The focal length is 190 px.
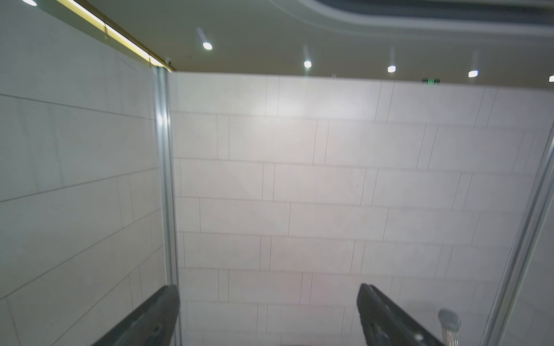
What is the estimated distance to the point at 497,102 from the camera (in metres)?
0.579

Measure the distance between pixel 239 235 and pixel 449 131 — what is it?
2.429 feet

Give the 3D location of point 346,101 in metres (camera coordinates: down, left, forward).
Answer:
(-0.217, -0.228, 0.584)

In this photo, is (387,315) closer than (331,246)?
Yes

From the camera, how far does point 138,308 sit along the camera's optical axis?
7.2 centimetres

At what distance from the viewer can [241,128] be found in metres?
0.601

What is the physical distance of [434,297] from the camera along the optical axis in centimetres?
70.5

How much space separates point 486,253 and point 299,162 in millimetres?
720

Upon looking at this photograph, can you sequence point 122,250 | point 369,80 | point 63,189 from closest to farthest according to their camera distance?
point 63,189
point 122,250
point 369,80

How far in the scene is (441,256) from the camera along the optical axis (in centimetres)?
67.4

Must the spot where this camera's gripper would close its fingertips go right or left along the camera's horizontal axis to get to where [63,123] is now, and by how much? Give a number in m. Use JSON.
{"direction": "left", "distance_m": 0.355}

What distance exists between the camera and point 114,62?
42.7cm

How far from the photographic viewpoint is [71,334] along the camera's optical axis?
339 millimetres

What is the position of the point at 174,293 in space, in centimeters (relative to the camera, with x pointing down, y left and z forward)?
(5.0, 4.5, 8.9)

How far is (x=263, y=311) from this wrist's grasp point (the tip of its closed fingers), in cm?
76.1

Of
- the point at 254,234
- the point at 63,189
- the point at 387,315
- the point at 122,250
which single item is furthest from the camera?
the point at 254,234

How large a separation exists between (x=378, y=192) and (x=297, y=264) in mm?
360

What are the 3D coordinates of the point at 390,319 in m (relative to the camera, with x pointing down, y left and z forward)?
(0.046, -0.042, 0.068)

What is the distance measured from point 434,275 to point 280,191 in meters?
0.626

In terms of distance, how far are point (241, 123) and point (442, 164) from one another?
25.47 inches

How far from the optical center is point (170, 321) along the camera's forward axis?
0.086 meters

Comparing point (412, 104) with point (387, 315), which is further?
point (412, 104)

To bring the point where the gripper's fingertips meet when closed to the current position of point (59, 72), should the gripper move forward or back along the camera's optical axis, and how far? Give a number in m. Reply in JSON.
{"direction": "forward", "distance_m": 0.226}

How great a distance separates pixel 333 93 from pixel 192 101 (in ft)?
1.398

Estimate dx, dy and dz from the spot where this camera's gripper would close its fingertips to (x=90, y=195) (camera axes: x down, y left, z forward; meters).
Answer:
(-0.021, 0.354, 0.284)

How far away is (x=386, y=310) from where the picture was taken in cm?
7.2
